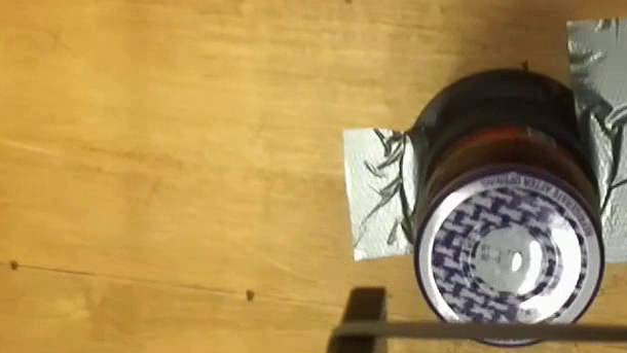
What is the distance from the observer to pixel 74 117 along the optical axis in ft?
1.39

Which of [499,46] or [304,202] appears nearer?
[499,46]

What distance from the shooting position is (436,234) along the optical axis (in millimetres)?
253

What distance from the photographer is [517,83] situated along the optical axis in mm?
360

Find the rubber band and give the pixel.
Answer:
[566, 331]

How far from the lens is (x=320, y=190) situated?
402 mm

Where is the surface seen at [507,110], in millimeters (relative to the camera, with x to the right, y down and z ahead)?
(87, -30, 332)

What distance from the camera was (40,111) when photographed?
1.404 feet

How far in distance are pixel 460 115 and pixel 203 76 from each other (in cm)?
13.6

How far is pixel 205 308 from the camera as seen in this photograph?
43.3 centimetres

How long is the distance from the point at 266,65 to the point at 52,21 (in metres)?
0.11

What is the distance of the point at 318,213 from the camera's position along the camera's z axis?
0.41m

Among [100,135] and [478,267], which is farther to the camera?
[100,135]

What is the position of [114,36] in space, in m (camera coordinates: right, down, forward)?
(-0.098, -0.070, 0.409)

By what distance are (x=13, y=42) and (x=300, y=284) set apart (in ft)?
0.63

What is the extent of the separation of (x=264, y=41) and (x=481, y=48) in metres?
0.11

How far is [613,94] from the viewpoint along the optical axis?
0.35 metres

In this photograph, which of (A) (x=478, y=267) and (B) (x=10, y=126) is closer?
(A) (x=478, y=267)
